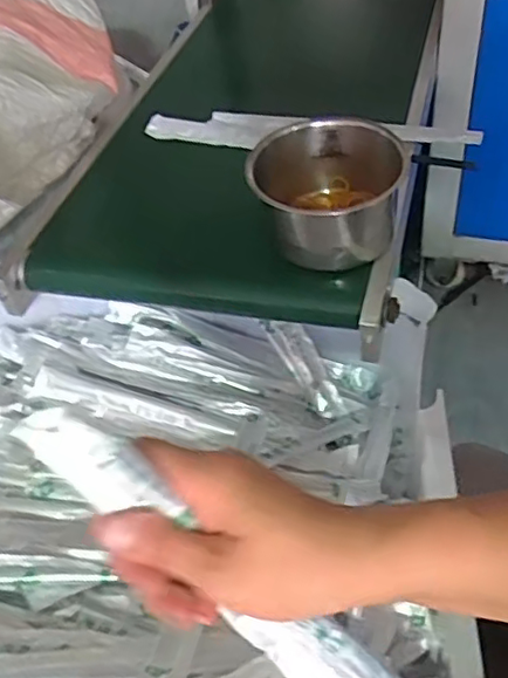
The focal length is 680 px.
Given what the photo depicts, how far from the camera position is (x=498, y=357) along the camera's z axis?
1049 millimetres

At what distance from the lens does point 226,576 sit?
0.276 metres

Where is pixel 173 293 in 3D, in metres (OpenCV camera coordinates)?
(-0.070, -0.041, 0.603)

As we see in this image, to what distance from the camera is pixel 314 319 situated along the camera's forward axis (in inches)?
22.80

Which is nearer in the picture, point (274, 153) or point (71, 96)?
point (274, 153)

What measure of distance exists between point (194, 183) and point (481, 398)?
54.0 cm

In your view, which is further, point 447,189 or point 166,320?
point 447,189

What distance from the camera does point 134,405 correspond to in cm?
64.1

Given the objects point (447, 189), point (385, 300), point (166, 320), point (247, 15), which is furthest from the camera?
point (247, 15)

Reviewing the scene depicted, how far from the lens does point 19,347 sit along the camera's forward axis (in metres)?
0.695

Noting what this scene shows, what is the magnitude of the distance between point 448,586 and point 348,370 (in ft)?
1.467

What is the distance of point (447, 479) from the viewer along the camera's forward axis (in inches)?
19.82

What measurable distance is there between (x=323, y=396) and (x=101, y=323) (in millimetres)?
233

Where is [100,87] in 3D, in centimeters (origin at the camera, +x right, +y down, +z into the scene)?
(-17.7, -29.0, 77.3)

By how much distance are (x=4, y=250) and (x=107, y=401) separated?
30.0 cm

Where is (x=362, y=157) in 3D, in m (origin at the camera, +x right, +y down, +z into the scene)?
(0.099, -0.166, 0.601)

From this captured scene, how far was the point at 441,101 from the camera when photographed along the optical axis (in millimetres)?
857

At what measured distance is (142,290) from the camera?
0.612m

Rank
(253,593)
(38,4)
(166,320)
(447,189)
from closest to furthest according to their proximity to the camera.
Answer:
1. (253,593)
2. (166,320)
3. (38,4)
4. (447,189)

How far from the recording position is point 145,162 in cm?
75.9

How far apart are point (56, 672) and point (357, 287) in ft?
1.103

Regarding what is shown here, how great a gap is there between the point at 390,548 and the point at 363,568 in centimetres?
1.3

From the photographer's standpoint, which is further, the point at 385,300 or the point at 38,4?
the point at 38,4
